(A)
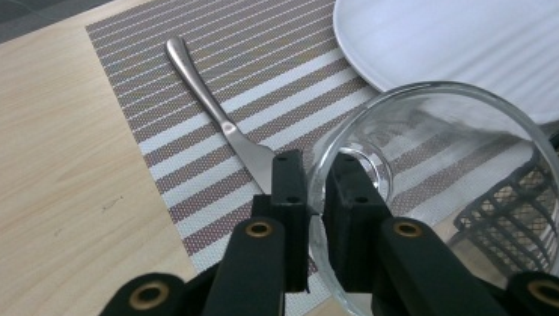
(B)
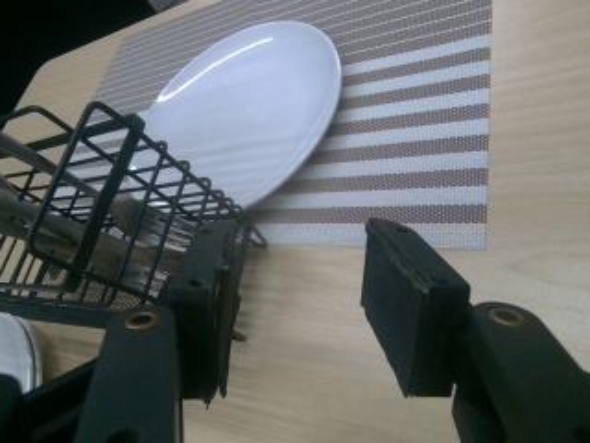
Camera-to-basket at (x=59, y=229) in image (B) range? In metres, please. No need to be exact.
0.20 meters.

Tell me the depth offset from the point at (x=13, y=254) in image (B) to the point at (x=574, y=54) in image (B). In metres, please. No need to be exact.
I'd say -0.17 meters.

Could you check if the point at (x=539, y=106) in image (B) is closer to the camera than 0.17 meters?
Nope

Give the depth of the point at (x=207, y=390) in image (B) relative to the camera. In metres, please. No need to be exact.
Around 0.08 meters.

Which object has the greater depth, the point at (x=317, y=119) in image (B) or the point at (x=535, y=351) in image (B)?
The more distant is the point at (x=317, y=119) in image (B).

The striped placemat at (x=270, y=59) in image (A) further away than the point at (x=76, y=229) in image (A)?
Yep

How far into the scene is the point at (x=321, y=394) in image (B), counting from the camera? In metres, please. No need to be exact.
It's 0.21 meters away.

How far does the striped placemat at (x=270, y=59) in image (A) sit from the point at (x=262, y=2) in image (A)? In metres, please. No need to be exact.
About 0.07 meters apart.

